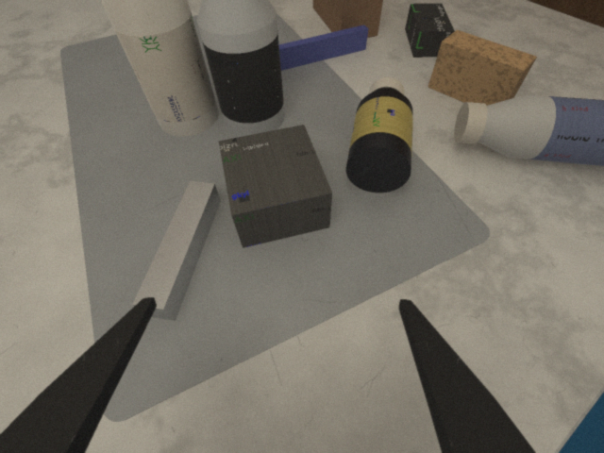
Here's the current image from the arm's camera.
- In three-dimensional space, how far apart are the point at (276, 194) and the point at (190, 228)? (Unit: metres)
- 0.061 m
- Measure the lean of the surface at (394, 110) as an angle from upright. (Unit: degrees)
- 77°
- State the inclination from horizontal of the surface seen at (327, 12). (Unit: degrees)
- 90°
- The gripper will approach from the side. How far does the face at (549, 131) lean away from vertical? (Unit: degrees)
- 33°
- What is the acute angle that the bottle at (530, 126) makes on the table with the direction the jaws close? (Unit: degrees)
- 9°
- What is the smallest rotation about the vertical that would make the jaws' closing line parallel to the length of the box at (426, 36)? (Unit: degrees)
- 89°
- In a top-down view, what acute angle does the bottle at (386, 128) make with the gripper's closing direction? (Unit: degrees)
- 79°
